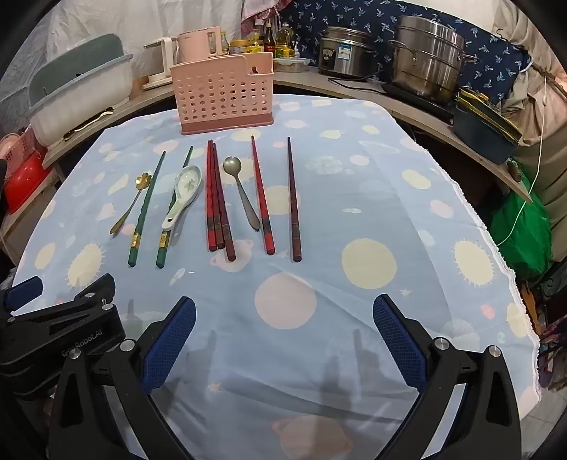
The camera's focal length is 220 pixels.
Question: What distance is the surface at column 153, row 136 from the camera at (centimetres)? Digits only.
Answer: 36.8

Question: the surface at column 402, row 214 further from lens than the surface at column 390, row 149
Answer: no

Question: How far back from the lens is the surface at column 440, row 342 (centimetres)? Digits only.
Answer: 6.2

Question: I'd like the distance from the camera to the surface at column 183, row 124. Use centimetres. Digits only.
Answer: 35.3

